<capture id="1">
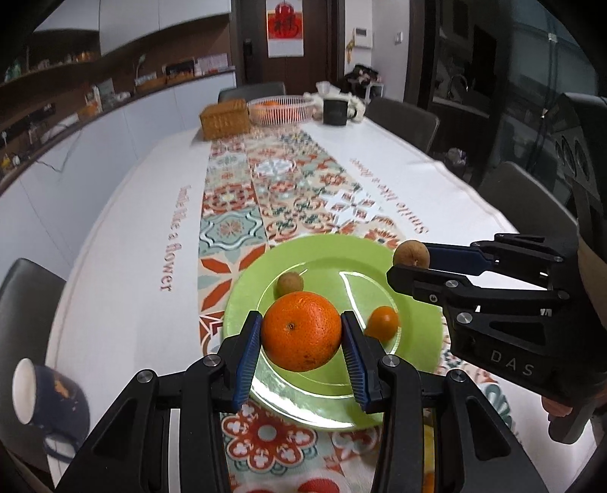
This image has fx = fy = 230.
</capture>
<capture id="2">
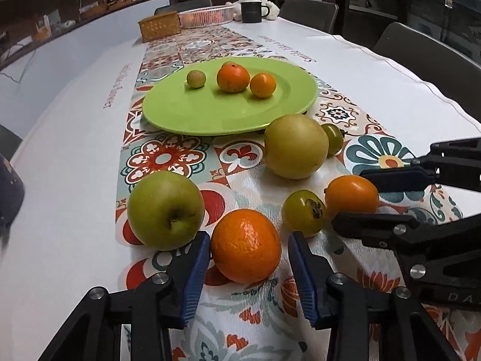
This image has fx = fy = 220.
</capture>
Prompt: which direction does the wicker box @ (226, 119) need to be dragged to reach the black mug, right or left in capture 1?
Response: Right

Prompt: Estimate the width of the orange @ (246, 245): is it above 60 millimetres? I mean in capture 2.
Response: Nope

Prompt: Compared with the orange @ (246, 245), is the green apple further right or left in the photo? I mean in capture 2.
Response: Left

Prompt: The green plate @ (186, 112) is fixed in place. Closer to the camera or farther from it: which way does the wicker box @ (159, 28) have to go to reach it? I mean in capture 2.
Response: Closer

